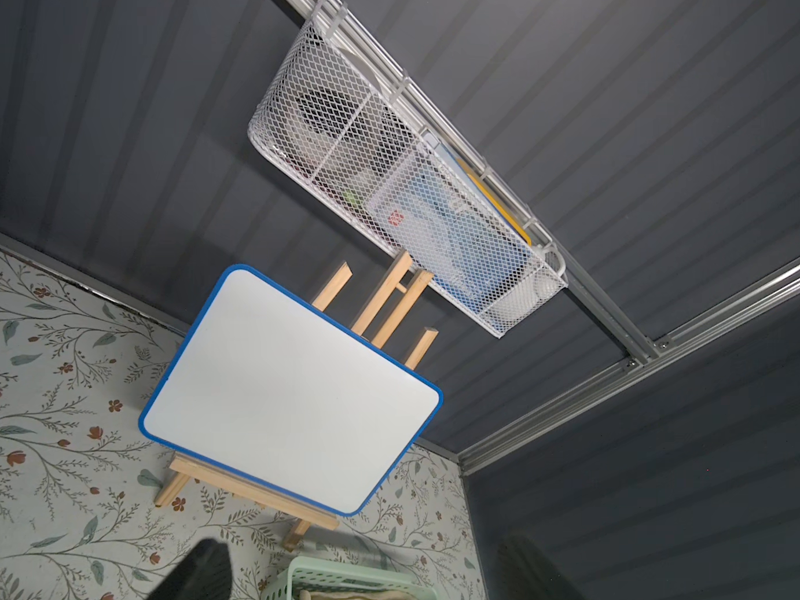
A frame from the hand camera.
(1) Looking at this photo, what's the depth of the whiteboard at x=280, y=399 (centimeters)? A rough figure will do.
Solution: Close to 44 centimeters.
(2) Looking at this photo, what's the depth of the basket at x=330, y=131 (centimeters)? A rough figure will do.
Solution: Close to 37 centimeters.
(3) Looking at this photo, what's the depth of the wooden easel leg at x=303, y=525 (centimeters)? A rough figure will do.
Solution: Close to 52 centimeters.
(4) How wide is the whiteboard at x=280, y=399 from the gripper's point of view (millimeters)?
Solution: Probably around 208 millimeters.
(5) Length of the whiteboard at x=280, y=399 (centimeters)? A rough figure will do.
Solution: 30 centimeters, roughly.
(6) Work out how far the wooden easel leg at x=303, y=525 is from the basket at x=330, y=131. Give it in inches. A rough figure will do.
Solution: Around 18 inches.
